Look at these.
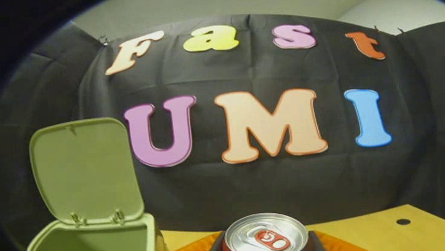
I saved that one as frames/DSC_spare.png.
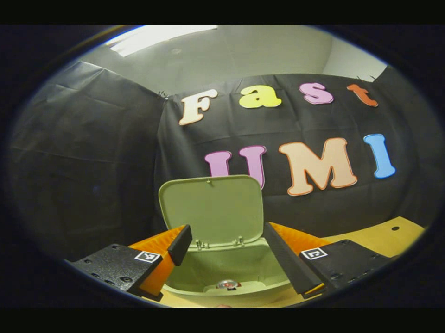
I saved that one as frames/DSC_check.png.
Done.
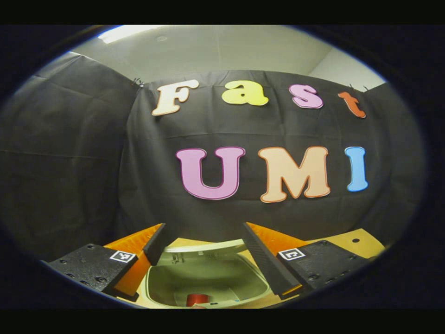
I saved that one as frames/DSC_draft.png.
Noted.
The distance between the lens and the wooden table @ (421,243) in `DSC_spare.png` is 21.8 centimeters.
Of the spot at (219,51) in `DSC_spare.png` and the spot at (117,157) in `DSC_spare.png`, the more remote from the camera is the spot at (219,51) in `DSC_spare.png`.
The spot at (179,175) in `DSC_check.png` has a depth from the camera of 79.7 centimeters.
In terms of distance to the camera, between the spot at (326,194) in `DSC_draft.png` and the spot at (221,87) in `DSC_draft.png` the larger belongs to the spot at (221,87) in `DSC_draft.png`.
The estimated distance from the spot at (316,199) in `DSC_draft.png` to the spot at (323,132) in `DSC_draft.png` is 36.6 centimeters.
